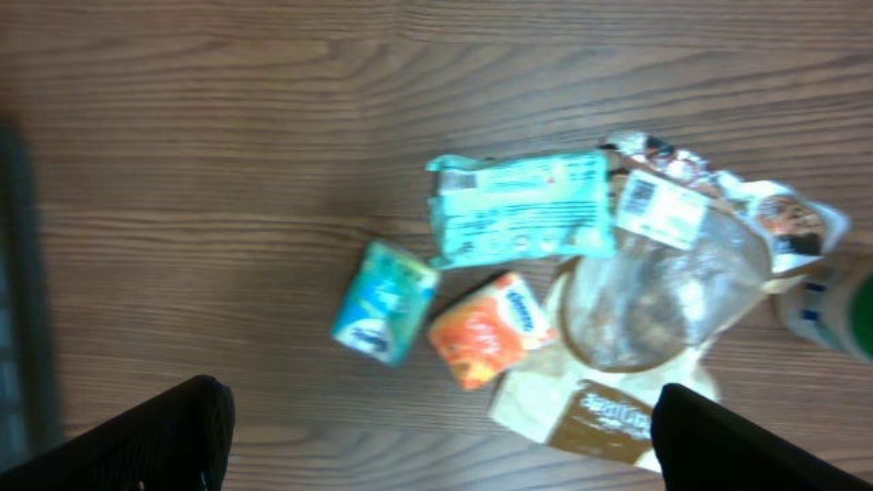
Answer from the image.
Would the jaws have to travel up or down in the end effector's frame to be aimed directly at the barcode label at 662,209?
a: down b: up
a

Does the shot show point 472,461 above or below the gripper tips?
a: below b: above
a

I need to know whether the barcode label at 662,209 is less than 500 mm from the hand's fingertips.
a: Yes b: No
a

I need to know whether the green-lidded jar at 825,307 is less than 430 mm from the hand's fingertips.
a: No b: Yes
b

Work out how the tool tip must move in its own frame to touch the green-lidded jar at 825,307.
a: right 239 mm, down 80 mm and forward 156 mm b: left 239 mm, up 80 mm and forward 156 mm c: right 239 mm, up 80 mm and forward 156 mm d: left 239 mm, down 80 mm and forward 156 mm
a

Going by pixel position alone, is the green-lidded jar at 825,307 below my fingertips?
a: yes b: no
b

